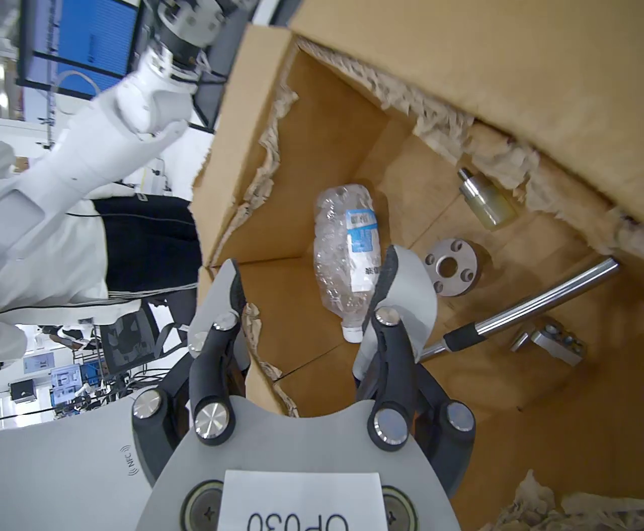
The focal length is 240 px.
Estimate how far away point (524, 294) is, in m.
0.202
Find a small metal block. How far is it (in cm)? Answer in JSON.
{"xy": [551, 343], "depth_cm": 16.9}
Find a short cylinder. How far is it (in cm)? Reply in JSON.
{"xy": [486, 199], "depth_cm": 19.9}
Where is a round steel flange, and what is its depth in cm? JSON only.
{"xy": [452, 266], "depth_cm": 21.0}
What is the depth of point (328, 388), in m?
0.231
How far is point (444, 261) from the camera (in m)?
0.210
